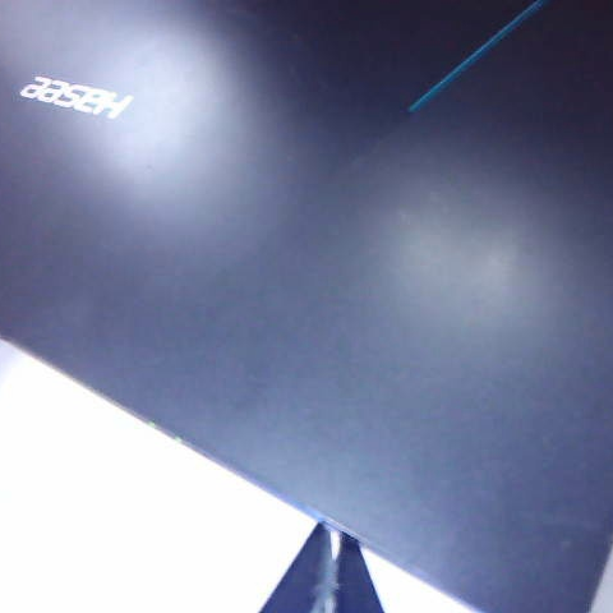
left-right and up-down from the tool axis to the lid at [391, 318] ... 0.009 meters right, then 0.021 meters up
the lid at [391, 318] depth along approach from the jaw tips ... 0.032 meters
